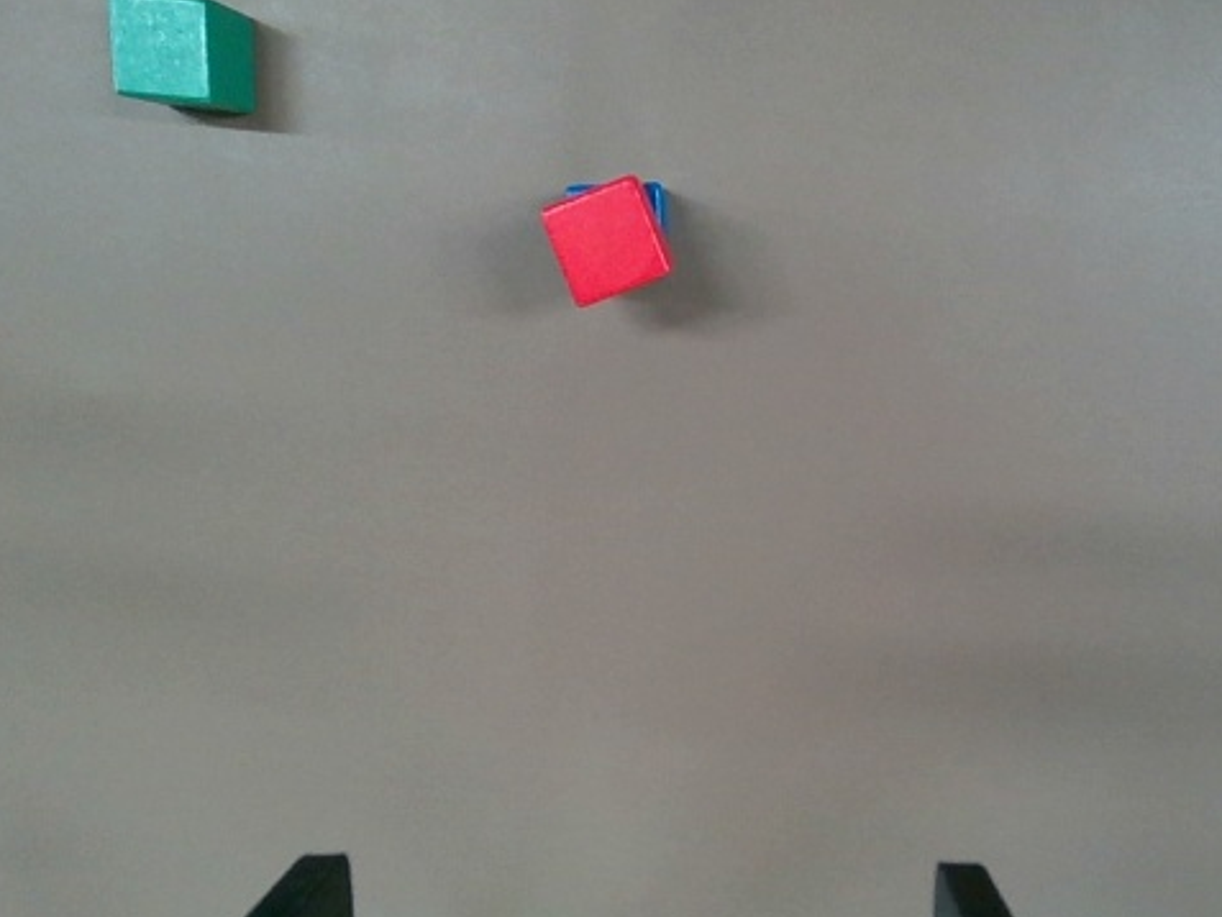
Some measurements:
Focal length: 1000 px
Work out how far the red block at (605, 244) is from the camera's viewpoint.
about 47.4 centimeters
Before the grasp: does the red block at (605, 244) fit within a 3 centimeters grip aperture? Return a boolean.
false
